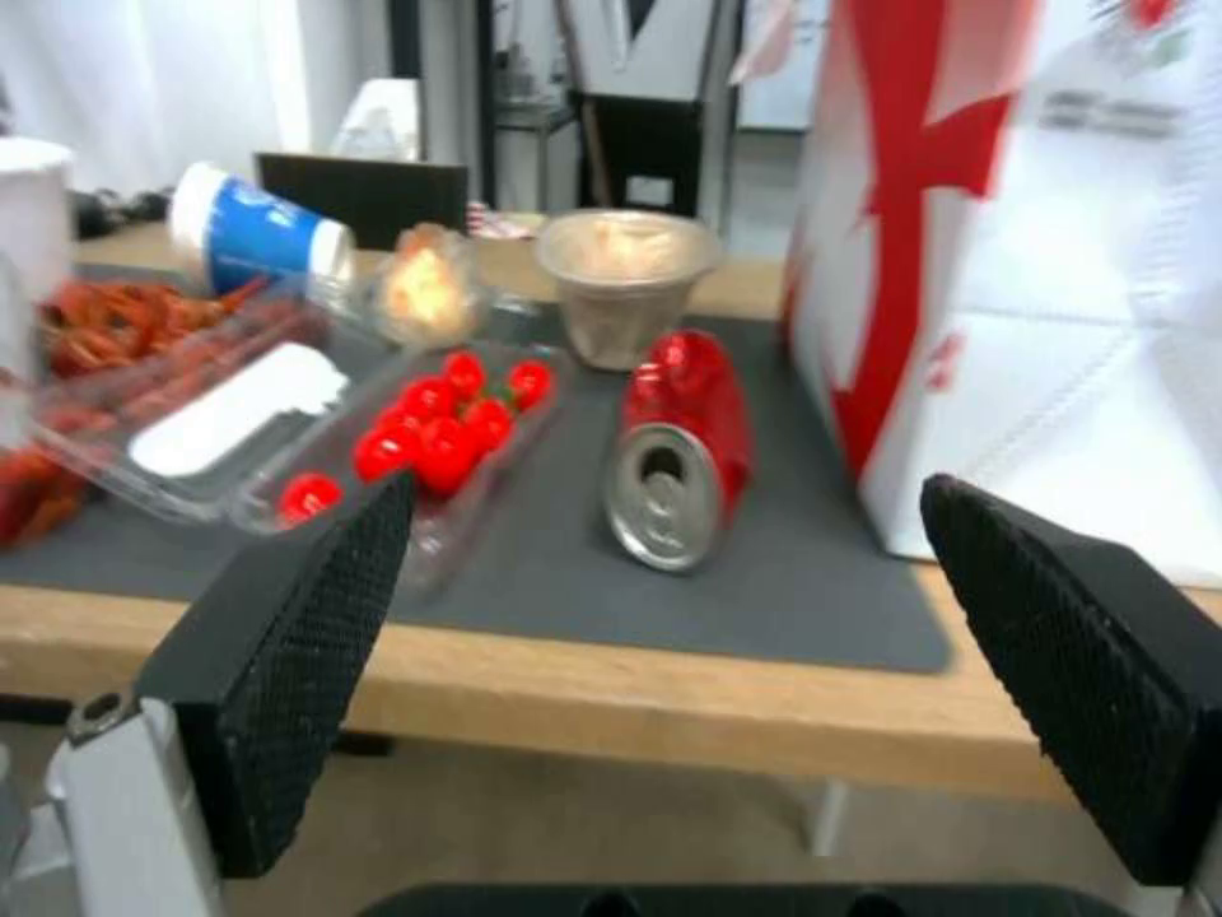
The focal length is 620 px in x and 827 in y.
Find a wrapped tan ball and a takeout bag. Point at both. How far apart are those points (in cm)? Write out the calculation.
Wrapped tan ball: pixel (424, 288), depth ≈ 47.9 cm
Takeout bag: pixel (1032, 256), depth ≈ 25.8 cm
Gap in the image plane ≈ 32.5 cm
Depth gap = 47.9 − 25.8 = 22.1 cm
Distance = √(gap in the image plane² + depth gap²) = √(32.5² + 22.1²) = 39.3 cm
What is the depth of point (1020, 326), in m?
0.267
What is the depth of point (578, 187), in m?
2.738
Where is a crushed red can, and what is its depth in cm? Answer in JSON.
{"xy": [679, 446], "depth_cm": 27.5}
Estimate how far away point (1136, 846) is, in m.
0.076
